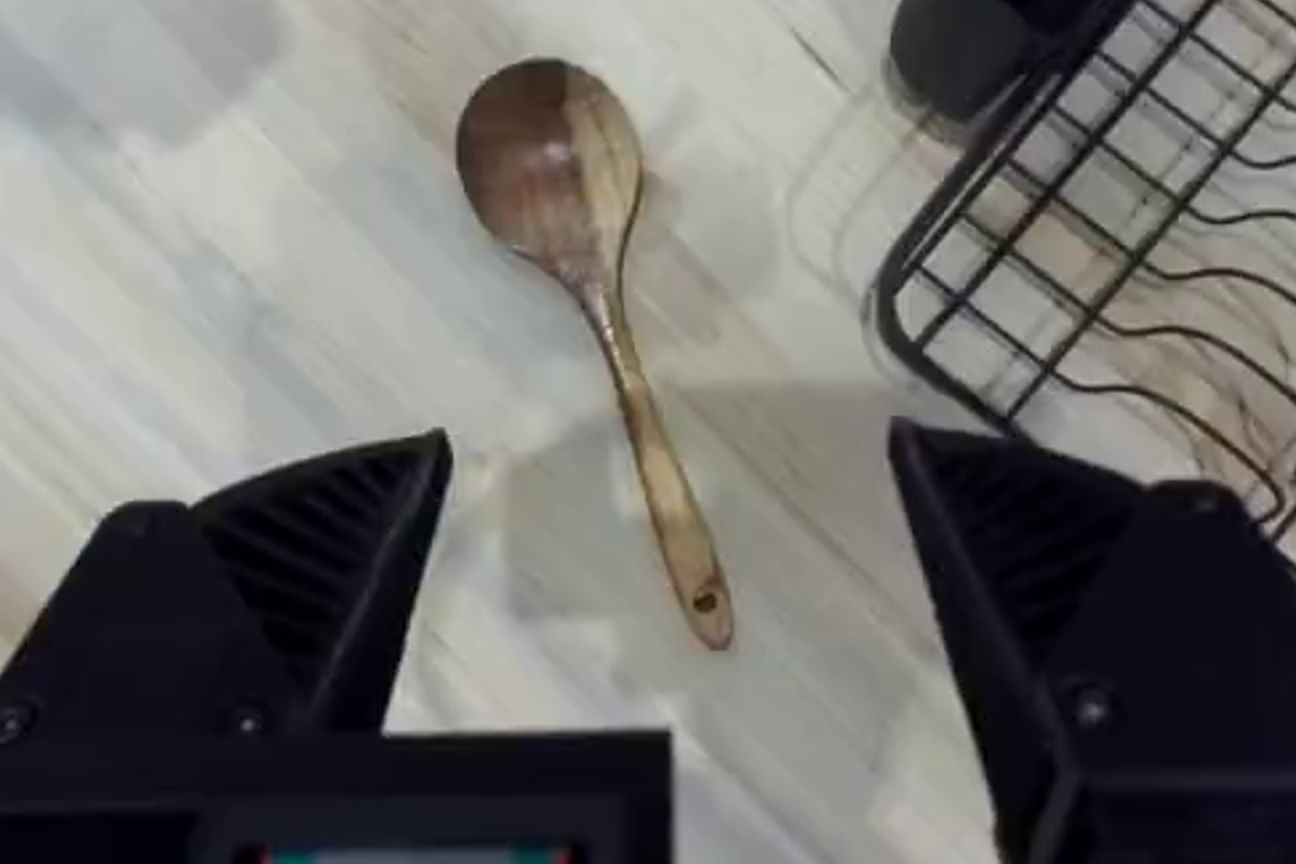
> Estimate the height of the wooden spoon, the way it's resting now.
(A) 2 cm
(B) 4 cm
(A) 2 cm
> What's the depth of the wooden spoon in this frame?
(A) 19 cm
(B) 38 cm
(B) 38 cm
